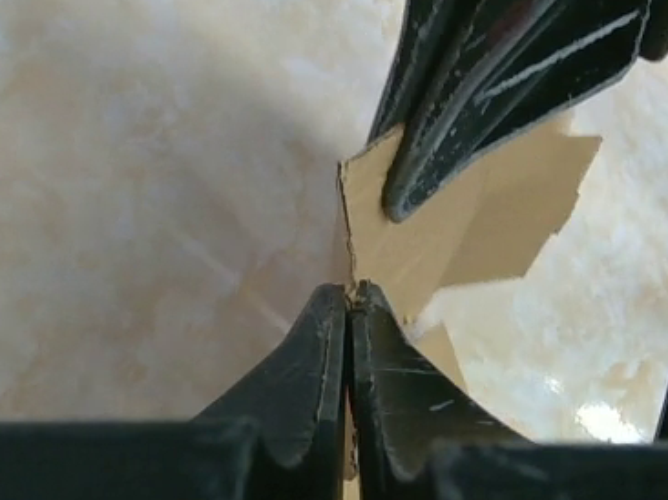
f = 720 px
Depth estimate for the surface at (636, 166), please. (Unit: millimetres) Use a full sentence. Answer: The range from the camera to the surface at (636, 166) is 511 mm.
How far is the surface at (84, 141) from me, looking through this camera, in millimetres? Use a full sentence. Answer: The z-distance from the camera to the surface at (84, 141) is 303 mm.
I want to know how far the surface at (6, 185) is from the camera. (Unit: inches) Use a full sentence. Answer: The surface at (6, 185) is at a depth of 11.1 in.
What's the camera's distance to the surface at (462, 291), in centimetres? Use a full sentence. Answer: The distance between the lens and the surface at (462, 291) is 38.8 cm.
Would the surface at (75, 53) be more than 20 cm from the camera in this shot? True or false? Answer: true
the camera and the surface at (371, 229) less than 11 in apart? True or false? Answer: true
